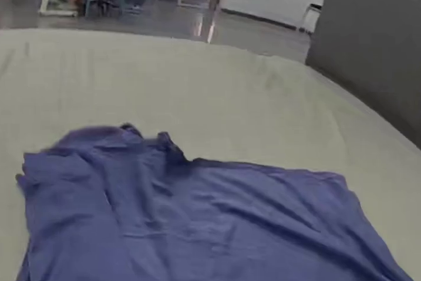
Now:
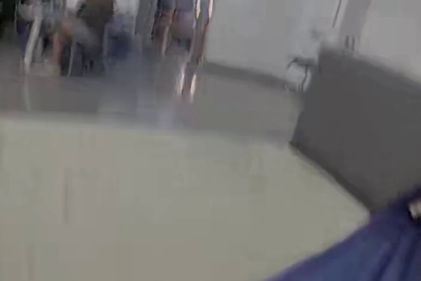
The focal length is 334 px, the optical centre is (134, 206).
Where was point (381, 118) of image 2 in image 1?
[390, 26]
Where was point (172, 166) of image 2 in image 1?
[192, 62]
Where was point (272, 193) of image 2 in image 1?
[288, 89]
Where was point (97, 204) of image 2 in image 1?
[123, 79]
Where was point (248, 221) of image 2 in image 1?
[265, 103]
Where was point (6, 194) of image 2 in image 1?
[37, 73]
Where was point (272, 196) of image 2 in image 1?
[288, 91]
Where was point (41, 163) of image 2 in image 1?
[68, 55]
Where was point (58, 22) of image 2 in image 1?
out of view
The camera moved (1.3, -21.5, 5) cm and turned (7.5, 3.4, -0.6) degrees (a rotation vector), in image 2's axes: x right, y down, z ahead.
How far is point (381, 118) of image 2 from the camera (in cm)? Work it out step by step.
In image 1: (390, 26)
Lens distortion: too large to triangulate
Depth ≈ 95.5 cm
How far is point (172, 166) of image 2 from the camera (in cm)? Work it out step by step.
In image 1: (192, 62)
Lens distortion: too large to triangulate
Depth ≈ 108.8 cm
